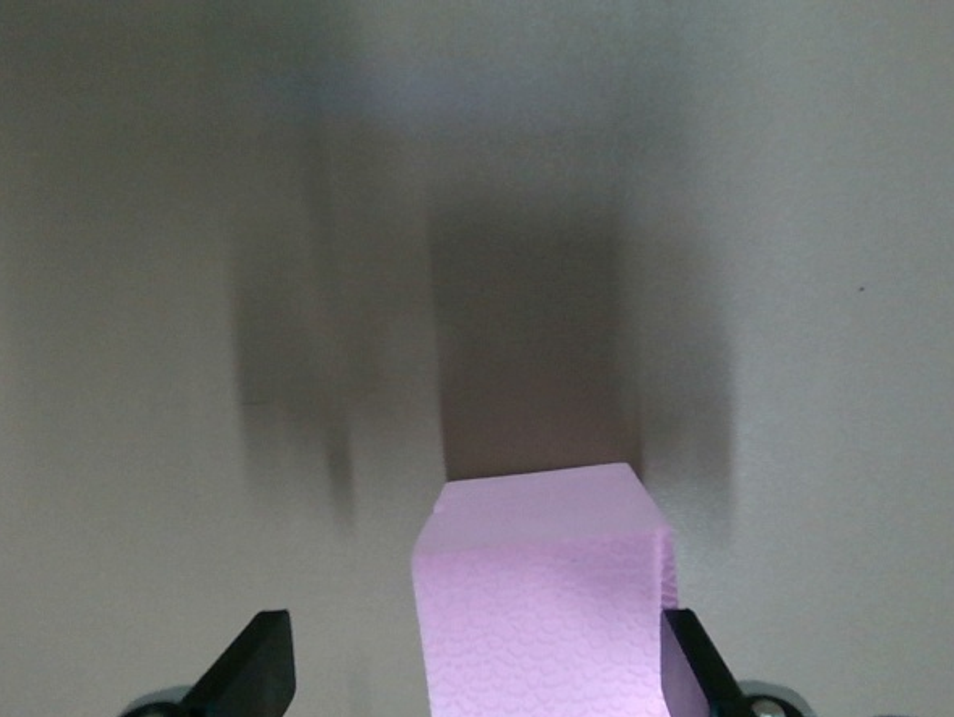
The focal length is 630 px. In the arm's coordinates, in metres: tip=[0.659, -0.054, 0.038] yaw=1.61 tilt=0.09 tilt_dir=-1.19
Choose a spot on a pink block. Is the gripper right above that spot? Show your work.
Pink block: at (542, 570)
Going straight down, the gripper lands at: (478, 618)
Error right in the picture ~ 0.017 m
Error up in the picture ~ 0.021 m
Picture right, in the arm's axes = (cos(yaw), sin(yaw)) = (cos(1.61), sin(1.61)) = (-0.039, 0.999)
Picture up, in the arm's axes = (-sin(yaw), cos(yaw)) = (-0.999, -0.039)
Move = error right * picture right + error up * picture up = 0.017 * (-0.039, 0.999) + 0.021 * (-0.999, -0.039) = (-0.022, 0.016) m
Goal = tip + move = (0.659, -0.054) + (-0.022, 0.016) = (0.637, -0.038) m
Length of the move = sqrt((-0.022)**2 + 0.016**2) = 0.027 m
Lined up (within 0.02 m)? 0.027 >= 0.02, so no
